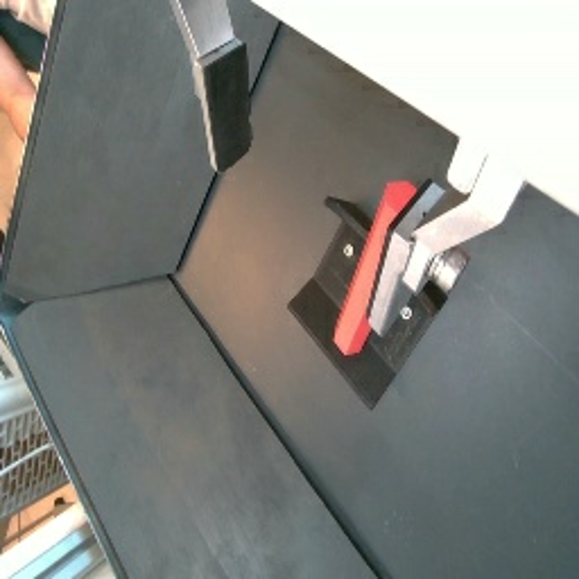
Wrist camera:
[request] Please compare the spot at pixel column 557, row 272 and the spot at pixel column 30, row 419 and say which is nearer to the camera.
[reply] spot at pixel column 557, row 272
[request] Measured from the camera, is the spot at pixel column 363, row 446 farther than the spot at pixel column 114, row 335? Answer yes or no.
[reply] no
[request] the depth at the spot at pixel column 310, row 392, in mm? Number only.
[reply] 421
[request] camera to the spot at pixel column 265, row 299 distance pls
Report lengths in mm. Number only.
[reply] 444
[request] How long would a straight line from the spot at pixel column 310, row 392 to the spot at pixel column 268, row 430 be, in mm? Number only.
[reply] 69
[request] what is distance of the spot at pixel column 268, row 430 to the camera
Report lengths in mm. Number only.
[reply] 440
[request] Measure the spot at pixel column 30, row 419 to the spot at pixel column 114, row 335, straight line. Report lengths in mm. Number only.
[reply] 668
